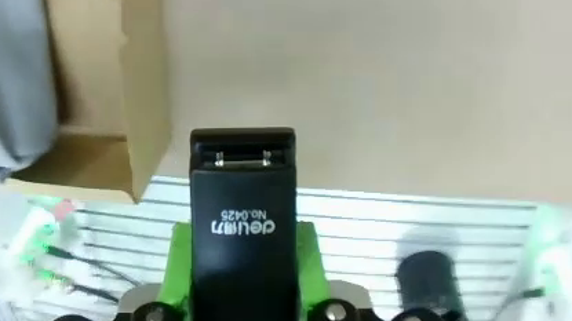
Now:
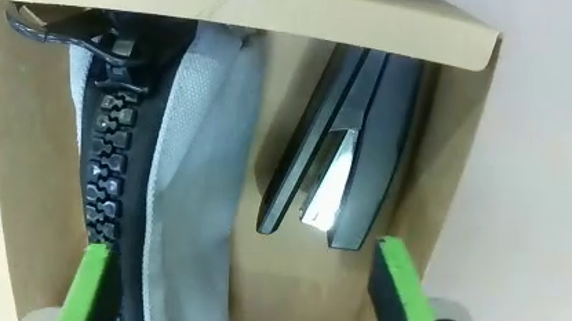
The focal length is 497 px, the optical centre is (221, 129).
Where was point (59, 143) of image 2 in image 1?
out of view
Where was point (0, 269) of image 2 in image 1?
out of view
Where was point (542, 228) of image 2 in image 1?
out of view
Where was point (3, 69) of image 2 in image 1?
out of view
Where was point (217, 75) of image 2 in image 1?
out of view
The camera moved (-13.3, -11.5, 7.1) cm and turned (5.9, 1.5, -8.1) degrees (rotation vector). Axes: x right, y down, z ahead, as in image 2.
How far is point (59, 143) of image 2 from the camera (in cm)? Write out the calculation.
Same point in image 1: out of view, so can't triangulate
Depth ~ 25.9 cm
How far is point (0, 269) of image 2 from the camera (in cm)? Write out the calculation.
Same point in image 1: out of view, so can't triangulate
Depth ~ 23.1 cm
